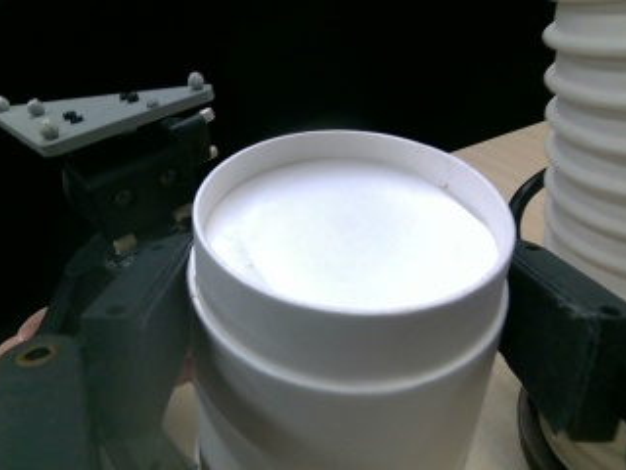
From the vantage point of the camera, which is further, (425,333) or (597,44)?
(597,44)

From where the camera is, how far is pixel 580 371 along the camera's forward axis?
0.236ft

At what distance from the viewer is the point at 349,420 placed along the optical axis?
0.067 meters

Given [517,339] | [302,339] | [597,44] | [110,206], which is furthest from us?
[110,206]

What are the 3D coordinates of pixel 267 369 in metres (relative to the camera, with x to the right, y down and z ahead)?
(-0.007, 0.021, 0.066)

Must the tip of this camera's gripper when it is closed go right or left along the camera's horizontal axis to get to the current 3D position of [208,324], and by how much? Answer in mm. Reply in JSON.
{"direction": "left", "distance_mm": 23}

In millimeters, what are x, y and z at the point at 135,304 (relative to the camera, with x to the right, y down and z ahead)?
(-29, 11, 69)

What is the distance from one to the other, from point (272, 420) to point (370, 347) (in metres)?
0.022

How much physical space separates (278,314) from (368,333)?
13mm

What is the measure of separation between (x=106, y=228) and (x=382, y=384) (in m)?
0.131

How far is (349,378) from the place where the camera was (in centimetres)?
6.5

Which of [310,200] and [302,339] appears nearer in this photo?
[302,339]

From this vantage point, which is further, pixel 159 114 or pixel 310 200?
pixel 159 114

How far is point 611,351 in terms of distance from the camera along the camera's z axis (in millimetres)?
70

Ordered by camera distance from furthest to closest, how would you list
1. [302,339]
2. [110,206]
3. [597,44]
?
[110,206], [597,44], [302,339]

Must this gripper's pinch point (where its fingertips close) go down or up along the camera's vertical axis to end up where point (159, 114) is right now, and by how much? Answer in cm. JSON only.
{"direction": "up", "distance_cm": 5.0}

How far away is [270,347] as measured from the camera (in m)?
0.065

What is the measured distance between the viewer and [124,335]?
6.5 centimetres

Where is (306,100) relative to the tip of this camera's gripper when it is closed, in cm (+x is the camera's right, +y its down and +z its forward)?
(-1.9, -25.8, 68.6)

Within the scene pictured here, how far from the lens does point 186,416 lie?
26.9cm

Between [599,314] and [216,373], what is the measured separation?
0.064m

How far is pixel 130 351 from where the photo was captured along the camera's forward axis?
6.6 centimetres

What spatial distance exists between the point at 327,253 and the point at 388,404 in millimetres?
27

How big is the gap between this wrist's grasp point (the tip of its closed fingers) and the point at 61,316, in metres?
0.100

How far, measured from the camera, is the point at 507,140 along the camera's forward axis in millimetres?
522

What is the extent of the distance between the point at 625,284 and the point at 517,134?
452 millimetres

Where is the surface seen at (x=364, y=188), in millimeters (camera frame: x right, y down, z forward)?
(11, -10, 92)
